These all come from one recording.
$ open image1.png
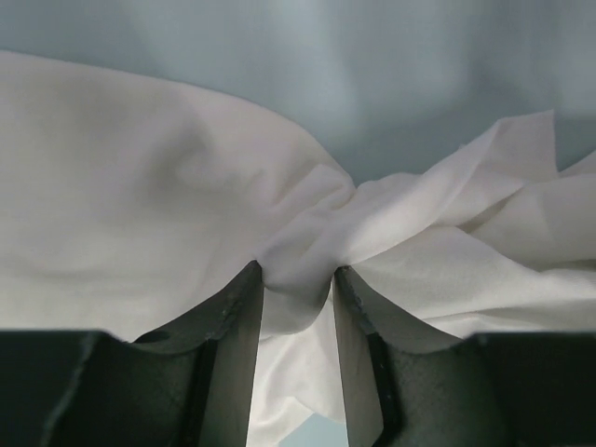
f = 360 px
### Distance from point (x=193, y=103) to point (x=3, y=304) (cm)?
12.9 cm

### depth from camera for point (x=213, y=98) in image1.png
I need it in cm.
14.3 cm

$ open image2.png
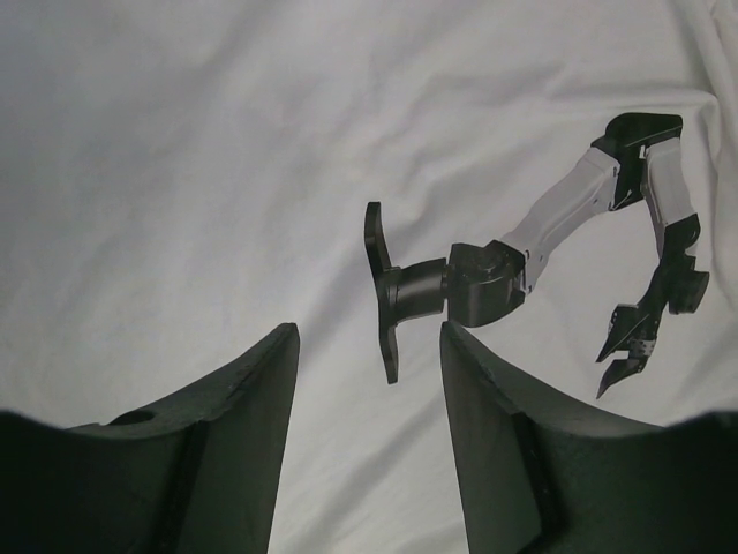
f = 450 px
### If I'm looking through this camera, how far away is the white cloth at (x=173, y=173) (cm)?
19.7 cm

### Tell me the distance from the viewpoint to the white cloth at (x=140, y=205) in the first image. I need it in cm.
15.5 cm

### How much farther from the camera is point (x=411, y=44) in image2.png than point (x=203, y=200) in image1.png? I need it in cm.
6.1 cm

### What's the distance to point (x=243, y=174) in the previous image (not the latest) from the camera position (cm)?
15.3 cm

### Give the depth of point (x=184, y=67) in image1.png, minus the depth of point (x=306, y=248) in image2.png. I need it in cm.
-9.5 cm

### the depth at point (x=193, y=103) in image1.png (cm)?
14.2 cm

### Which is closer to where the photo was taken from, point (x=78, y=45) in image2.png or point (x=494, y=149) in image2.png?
point (x=78, y=45) in image2.png

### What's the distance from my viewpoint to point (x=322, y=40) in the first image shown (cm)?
14.1 cm

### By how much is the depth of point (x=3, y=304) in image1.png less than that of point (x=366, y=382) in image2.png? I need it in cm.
10.5 cm

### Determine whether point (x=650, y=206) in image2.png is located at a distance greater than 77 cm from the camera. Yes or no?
no

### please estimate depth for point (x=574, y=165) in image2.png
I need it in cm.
28.0 cm

